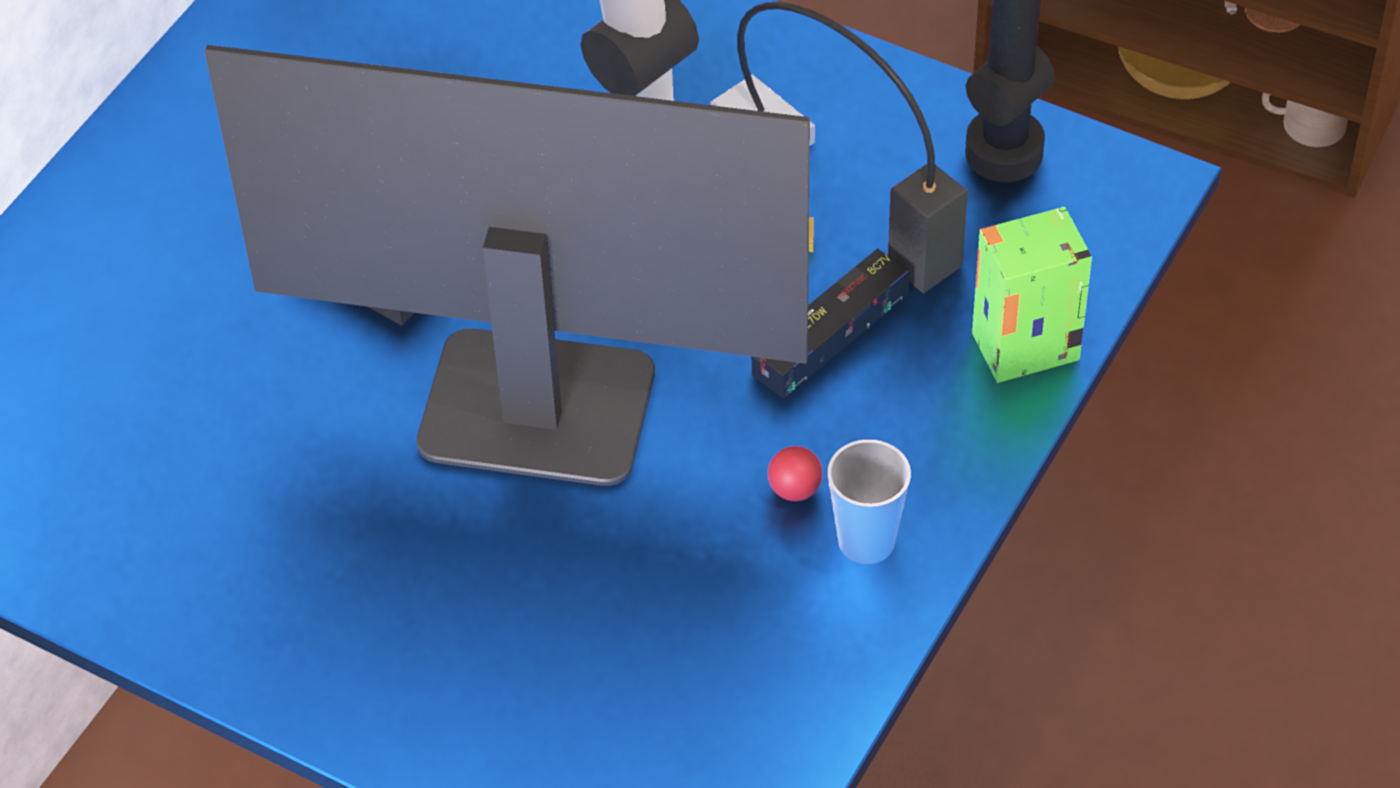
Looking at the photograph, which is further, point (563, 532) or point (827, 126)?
point (827, 126)

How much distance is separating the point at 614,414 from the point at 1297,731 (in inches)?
48.03

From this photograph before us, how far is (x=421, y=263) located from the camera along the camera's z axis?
3.009m

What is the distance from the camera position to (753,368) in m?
3.174

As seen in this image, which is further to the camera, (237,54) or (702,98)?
(702,98)

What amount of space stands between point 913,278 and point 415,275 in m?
0.542

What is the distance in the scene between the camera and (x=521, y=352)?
304.7 cm

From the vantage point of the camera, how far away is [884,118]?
11.156ft

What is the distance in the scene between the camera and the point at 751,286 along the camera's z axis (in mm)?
2945

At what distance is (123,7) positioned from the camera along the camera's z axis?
3.405 metres

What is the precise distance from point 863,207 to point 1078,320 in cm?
30.4

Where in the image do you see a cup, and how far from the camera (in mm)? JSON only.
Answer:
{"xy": [868, 498], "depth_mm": 3049}

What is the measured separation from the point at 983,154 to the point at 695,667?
69.0cm

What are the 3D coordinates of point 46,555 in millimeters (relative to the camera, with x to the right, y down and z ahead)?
(-640, 158, 3068)

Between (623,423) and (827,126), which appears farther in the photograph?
(827,126)

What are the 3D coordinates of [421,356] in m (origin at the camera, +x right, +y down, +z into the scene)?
(-0.286, -0.038, 3.211)

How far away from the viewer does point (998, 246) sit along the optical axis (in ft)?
10.072

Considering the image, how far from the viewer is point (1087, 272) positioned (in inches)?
121.19
